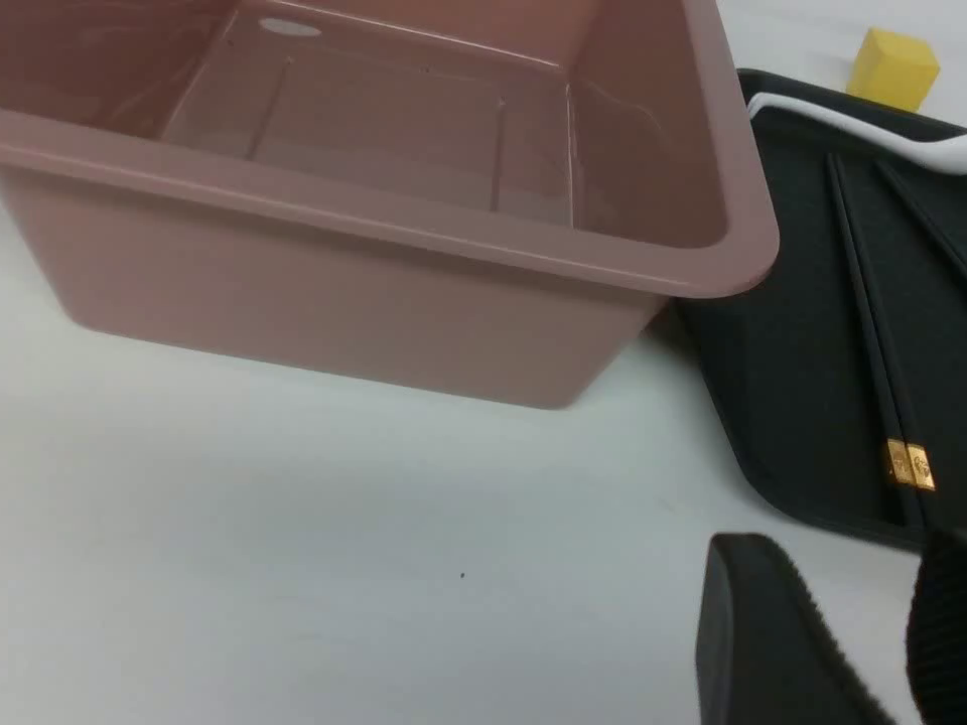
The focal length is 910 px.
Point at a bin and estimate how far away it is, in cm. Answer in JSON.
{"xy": [351, 271], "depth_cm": 23.6}
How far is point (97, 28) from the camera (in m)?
0.293
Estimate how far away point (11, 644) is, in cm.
20.9
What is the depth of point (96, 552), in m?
0.229
